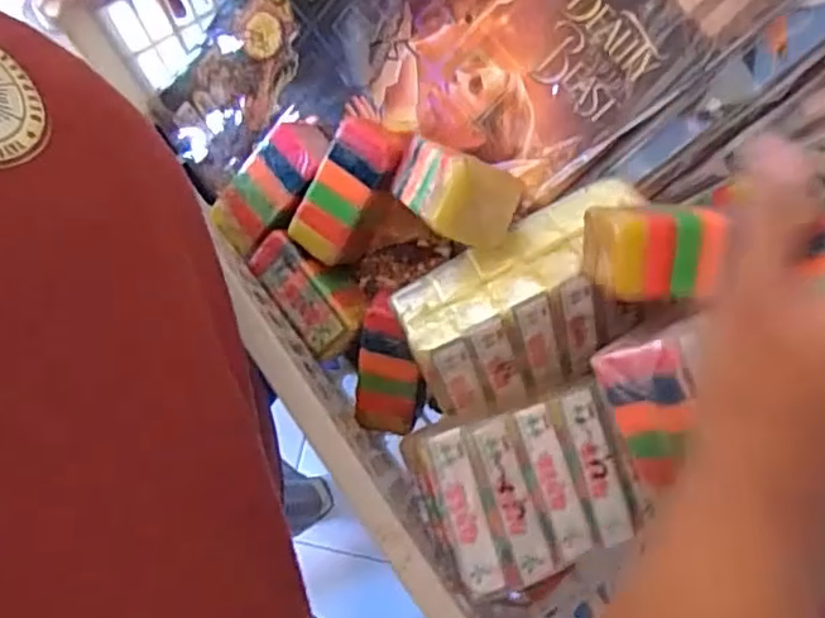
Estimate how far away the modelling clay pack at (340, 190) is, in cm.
41.5
